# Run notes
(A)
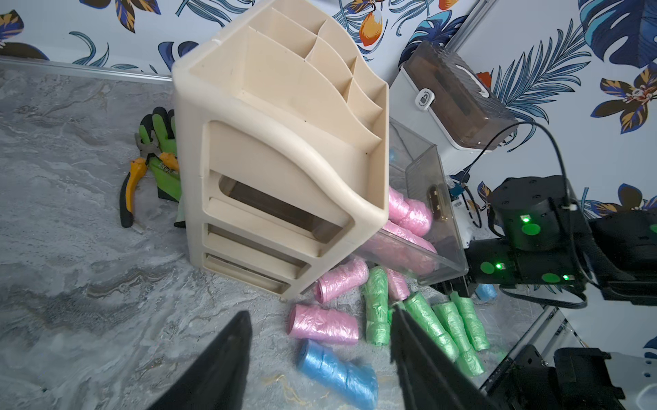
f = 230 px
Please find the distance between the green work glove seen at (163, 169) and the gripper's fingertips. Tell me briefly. Estimated at 38.6 centimetres.
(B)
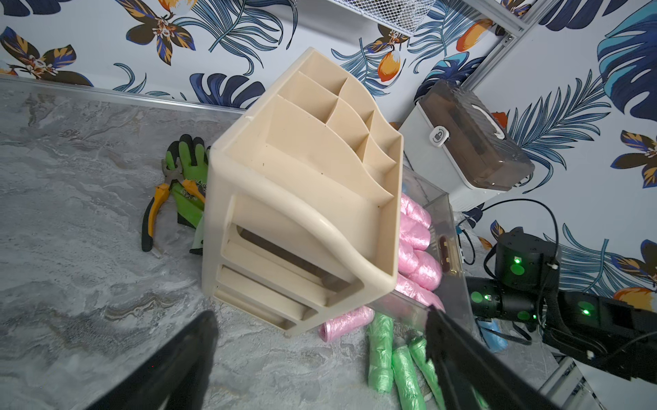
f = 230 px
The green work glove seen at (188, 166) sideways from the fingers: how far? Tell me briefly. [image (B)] Just about 24.6 centimetres left.
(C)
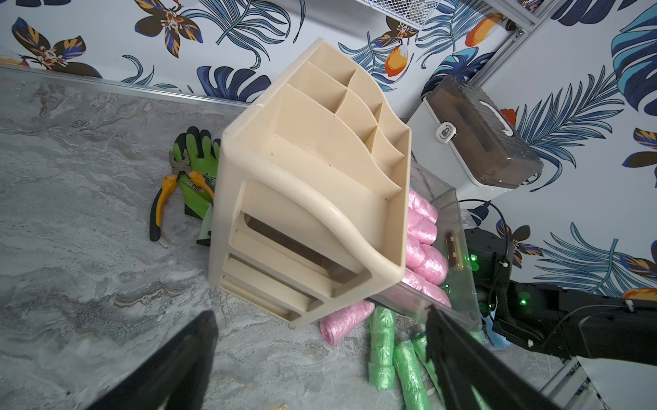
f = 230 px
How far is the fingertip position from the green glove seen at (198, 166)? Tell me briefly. Close to 40.8 centimetres.
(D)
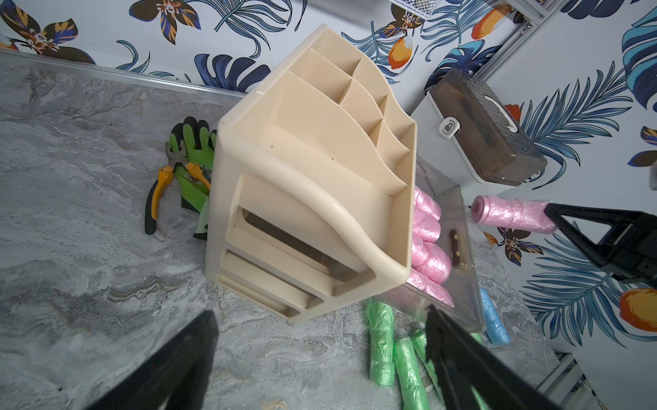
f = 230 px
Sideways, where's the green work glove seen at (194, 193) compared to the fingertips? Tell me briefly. About 20.9 centimetres left, I think.
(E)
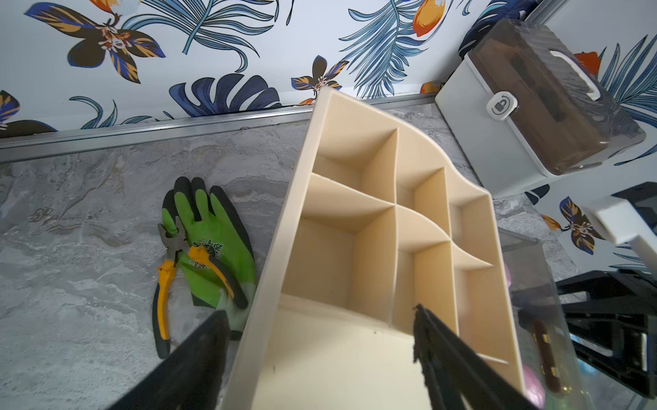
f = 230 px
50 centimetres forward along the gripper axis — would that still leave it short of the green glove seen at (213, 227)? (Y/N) N
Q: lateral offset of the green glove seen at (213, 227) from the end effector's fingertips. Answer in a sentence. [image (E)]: My estimate is 16.3 centimetres left.
